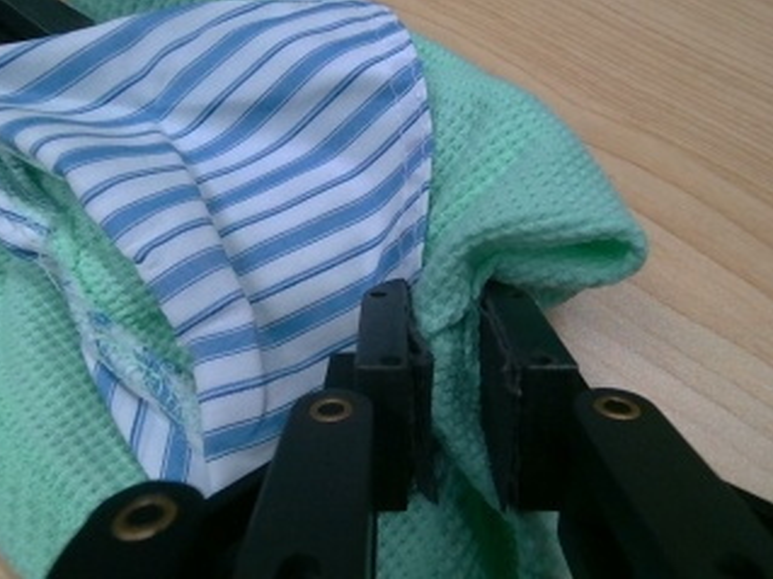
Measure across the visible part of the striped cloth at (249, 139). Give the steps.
Physical span ~ 8.2 cm
Endpoints: (56, 280), (403, 28)
Span in pixels = sqrt((403 - 56)**2 + (280 - 28)**2) = 429 px
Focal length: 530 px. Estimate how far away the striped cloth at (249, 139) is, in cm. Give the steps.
Distance = focal length * physical span / span in pixels = 530 * 8.2 / 429 = 10.1 cm
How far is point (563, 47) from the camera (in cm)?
16.1
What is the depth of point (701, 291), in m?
0.12
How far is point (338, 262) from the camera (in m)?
0.10
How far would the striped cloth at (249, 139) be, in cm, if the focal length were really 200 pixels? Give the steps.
Distance = focal length * physical span / span in pixels = 200 * 8.2 / 429 = 3.8 cm
